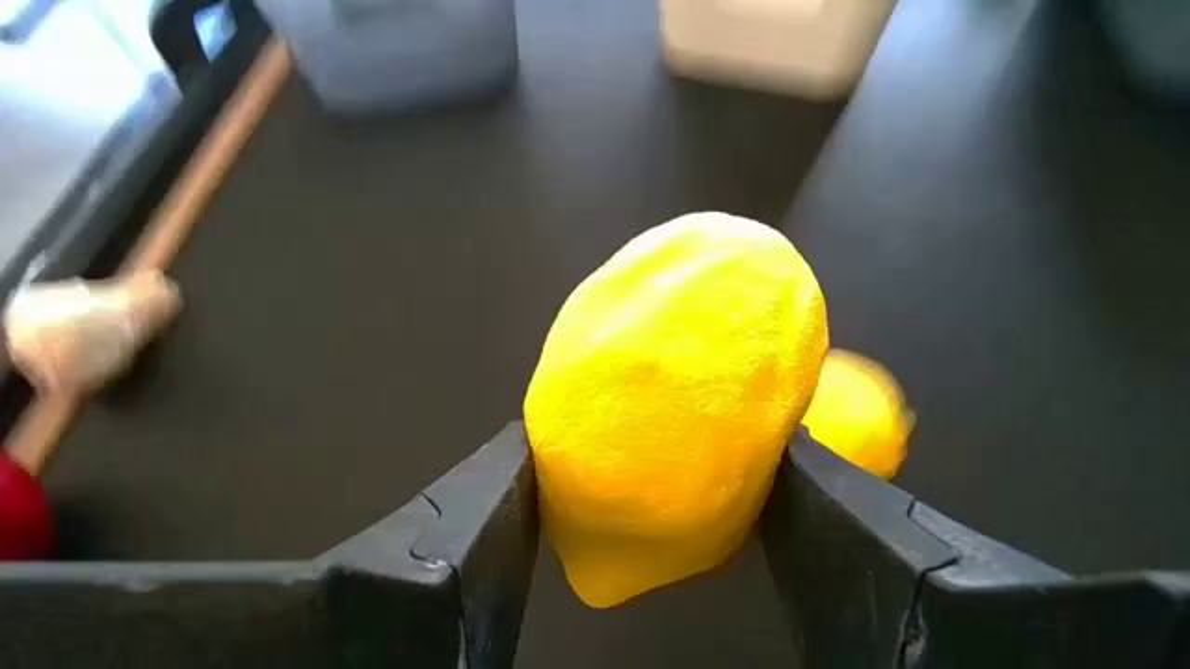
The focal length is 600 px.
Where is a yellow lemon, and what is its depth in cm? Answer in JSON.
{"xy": [675, 378], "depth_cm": 8.2}
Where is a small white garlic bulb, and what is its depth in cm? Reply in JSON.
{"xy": [80, 324], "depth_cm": 24.2}
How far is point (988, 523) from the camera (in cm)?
21.7
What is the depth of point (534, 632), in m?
0.21
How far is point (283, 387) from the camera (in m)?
0.26
